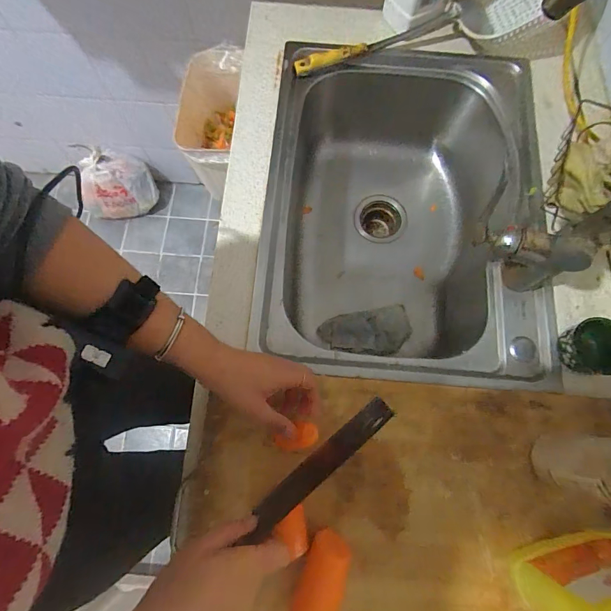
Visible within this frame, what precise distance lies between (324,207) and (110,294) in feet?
1.804

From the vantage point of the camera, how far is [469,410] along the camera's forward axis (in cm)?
48.5

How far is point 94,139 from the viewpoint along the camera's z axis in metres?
1.284

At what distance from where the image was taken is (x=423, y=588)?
1.417 feet

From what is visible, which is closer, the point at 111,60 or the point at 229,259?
the point at 229,259

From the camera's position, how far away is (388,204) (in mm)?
815

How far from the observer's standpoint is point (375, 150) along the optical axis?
0.807m

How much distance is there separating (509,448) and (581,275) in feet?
0.917

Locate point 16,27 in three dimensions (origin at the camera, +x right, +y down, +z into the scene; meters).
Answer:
(-0.713, -0.686, 0.935)

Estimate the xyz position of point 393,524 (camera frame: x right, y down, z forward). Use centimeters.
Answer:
(10.3, 25.8, 44.7)

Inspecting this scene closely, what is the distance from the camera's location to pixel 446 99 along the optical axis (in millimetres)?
703

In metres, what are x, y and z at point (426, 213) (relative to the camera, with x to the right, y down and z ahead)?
(0.258, -0.197, 0.810)

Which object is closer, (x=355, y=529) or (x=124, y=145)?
(x=355, y=529)

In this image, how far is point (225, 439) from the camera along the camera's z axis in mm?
478

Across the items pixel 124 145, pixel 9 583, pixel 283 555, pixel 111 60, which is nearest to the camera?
pixel 9 583

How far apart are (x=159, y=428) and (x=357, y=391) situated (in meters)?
0.978

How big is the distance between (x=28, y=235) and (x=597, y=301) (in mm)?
690

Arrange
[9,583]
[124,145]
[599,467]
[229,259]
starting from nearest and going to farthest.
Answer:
[9,583]
[599,467]
[229,259]
[124,145]

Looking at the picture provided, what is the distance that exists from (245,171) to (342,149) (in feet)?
0.931

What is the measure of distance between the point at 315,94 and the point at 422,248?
1.198 ft

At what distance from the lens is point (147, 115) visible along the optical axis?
116.9cm

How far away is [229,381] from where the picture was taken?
1.273ft

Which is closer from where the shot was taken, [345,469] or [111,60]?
[345,469]
